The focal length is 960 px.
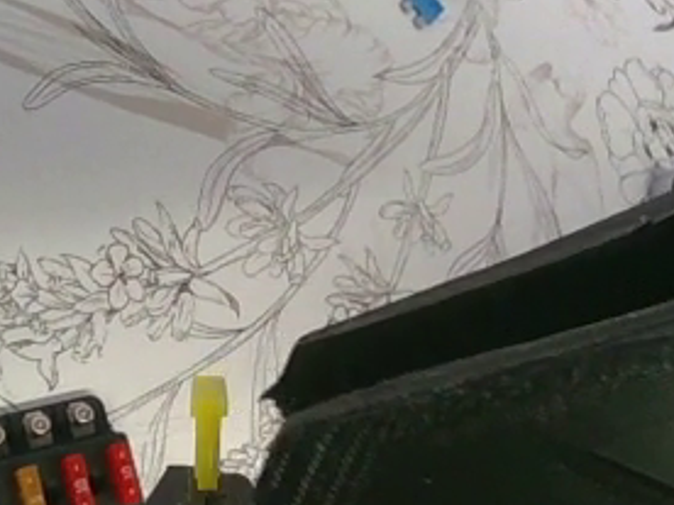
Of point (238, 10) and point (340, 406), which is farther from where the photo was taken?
point (238, 10)

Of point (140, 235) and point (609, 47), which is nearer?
point (140, 235)

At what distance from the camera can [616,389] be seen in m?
0.108

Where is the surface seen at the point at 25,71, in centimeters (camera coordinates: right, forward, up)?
(-10.8, 33.1, 6.3)

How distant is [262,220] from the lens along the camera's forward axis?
1.232 feet

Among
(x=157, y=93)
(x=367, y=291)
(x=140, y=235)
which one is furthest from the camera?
(x=367, y=291)

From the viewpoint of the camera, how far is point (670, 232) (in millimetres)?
146

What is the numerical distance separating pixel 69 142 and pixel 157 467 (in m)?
0.117

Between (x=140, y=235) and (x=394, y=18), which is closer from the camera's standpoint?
(x=140, y=235)

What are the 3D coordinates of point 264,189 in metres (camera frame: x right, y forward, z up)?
(-0.029, 0.381, 0.024)

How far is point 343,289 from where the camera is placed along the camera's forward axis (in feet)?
1.279

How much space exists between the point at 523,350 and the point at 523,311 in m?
0.033

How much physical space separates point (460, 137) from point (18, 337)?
241 millimetres

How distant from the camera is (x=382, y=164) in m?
0.425

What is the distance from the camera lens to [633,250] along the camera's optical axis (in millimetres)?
146

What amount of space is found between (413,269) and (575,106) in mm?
161

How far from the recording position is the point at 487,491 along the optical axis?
0.112 m

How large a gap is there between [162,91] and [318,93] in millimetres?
76

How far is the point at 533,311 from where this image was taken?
0.148m

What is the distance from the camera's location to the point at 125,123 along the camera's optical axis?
0.351 metres

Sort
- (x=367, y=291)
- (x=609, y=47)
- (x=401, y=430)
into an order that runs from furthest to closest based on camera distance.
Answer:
(x=609, y=47) > (x=367, y=291) > (x=401, y=430)

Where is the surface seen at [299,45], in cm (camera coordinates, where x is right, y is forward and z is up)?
(-1.7, 41.6, 8.6)

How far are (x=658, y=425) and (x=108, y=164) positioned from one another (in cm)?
26.4
